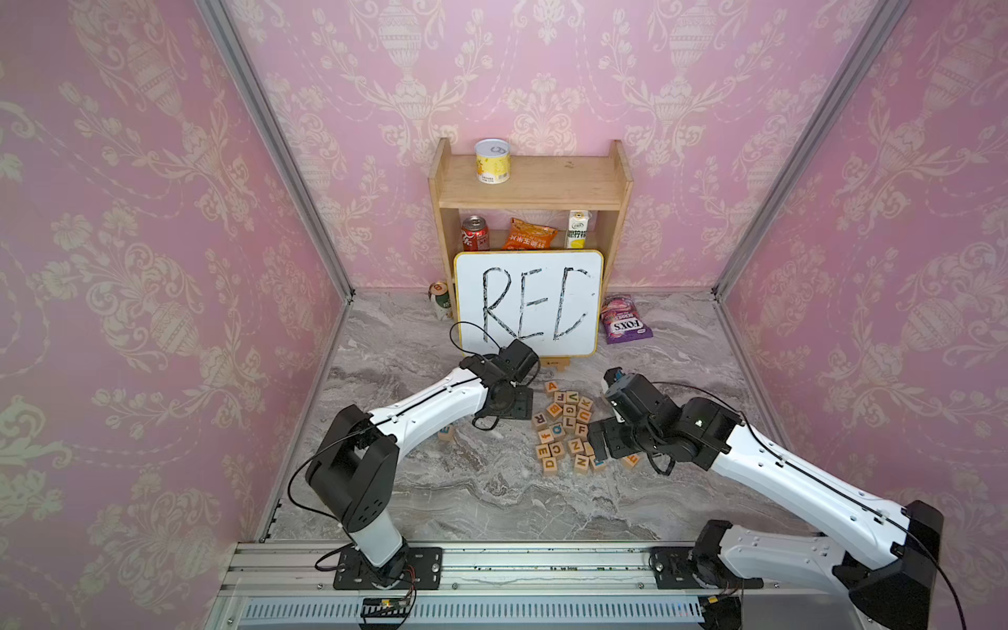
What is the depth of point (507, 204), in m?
0.795
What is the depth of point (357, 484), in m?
0.450
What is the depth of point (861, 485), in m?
0.777
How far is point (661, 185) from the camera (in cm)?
98.8
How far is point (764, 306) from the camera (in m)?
1.064
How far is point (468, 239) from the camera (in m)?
0.916
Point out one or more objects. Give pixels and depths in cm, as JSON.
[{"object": "orange snack bag", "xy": [521, 235], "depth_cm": 99.5}, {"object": "purple candy bag", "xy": [622, 321], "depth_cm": 110.8}, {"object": "small milk carton", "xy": [578, 221], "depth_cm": 89.6}, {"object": "red soda can", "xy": [474, 229], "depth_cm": 91.2}, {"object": "wooden shelf", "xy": [602, 185], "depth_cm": 84.2}, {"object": "aluminium rail frame", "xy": [538, 587], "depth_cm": 74.3}]
